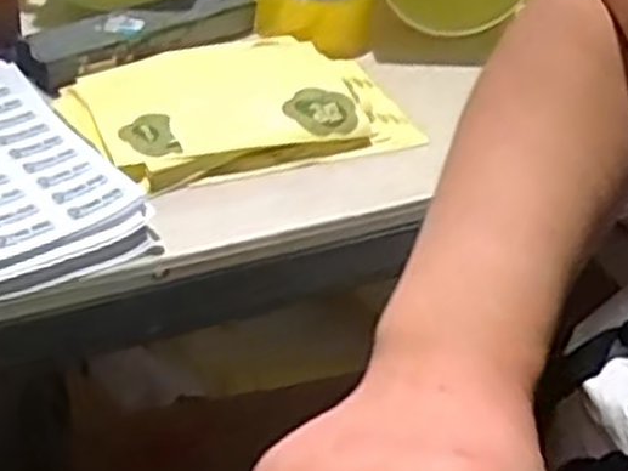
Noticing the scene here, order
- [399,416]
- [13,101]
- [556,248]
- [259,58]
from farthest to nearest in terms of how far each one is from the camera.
[259,58]
[13,101]
[556,248]
[399,416]

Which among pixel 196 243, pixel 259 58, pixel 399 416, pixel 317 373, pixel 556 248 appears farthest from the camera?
pixel 317 373

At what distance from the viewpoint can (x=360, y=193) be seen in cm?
64.8

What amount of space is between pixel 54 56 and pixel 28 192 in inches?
6.49

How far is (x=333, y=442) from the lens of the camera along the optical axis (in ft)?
0.926

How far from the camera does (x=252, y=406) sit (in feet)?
2.746

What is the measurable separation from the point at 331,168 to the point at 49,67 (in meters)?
0.225

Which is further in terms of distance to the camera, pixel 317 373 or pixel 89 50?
pixel 317 373

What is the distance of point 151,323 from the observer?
603mm

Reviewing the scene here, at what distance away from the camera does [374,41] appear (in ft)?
2.633

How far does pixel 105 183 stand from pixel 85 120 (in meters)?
0.110

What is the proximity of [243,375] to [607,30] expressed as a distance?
2.063ft

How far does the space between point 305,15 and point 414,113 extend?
0.139 meters

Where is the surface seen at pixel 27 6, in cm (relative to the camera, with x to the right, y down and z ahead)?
(-25.2, -20.1, 82.1)

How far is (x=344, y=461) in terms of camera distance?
0.270 metres

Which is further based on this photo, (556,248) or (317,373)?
(317,373)

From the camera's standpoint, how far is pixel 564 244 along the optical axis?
35.4cm

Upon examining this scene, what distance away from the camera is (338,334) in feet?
3.169

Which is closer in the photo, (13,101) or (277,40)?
(13,101)

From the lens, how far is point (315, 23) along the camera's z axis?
2.601ft

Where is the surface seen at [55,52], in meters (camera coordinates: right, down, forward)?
(-0.195, -0.138, 0.704)

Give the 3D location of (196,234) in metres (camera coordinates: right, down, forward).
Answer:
(-0.074, 0.000, 0.589)

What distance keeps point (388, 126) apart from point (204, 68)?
15.4 cm
